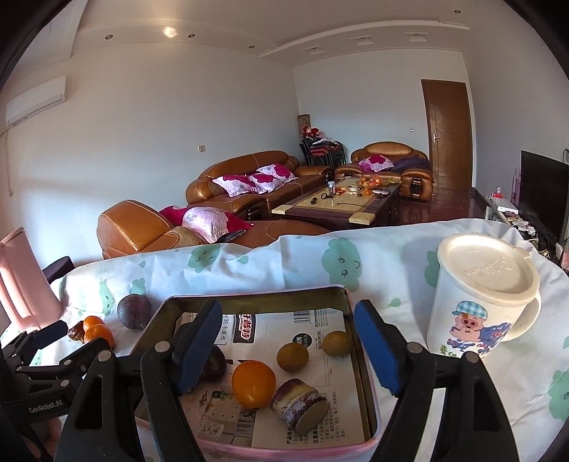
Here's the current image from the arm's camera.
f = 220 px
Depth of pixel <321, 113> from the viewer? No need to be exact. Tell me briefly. From the lens, pixel <321, 113> is about 385 cm away.
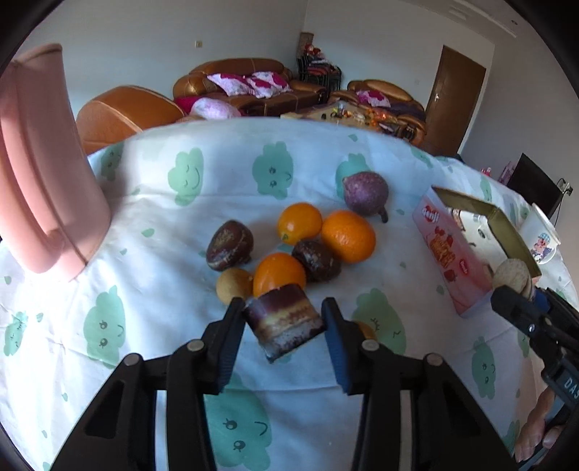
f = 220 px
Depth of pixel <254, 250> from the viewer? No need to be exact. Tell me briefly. From the lens, pixel <254, 250> is about 18 cm away.
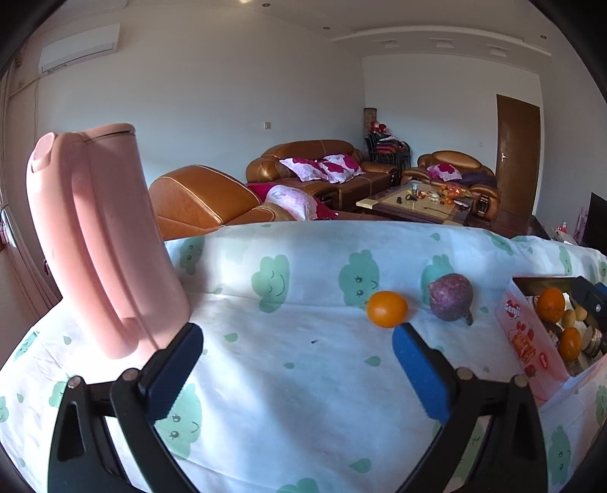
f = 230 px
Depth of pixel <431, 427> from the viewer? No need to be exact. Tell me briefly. From the lens, pixel <431, 427> is about 11 cm away.
